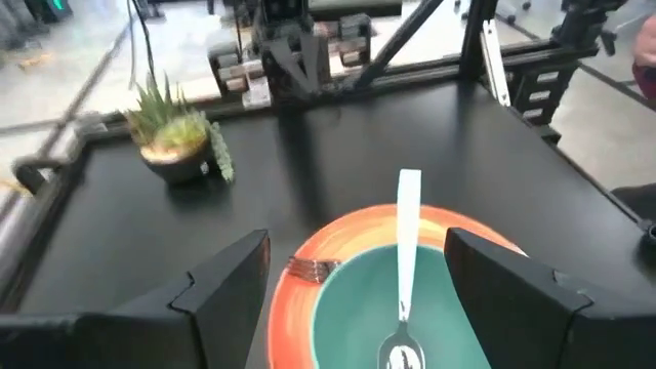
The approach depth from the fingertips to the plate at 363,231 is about 24.9 centimeters.
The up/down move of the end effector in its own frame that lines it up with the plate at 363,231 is 12.4 centimeters down.
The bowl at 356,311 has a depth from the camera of 29.6 centimeters.
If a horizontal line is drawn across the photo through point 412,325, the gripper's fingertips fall above it.
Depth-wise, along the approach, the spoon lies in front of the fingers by 11.7 centimeters.
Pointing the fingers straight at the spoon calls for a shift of 4.8 centimeters right and 16.9 centimeters down.
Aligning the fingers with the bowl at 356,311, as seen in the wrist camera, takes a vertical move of 14.9 centimeters down.
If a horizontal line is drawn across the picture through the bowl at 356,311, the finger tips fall above it.
